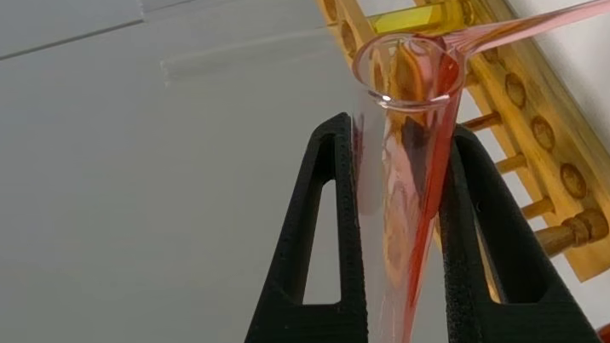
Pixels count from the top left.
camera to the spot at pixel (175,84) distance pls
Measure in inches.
Its depth is about 21.0 inches.
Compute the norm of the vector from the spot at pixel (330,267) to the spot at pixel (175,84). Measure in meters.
About 0.231 meters.
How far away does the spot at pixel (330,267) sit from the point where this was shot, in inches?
Around 17.9 inches.
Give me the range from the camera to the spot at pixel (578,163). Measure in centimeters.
26.0 centimeters or so.
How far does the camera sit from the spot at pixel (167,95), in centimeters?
That's 52.7 centimeters.
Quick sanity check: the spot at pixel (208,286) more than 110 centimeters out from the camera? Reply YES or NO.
NO
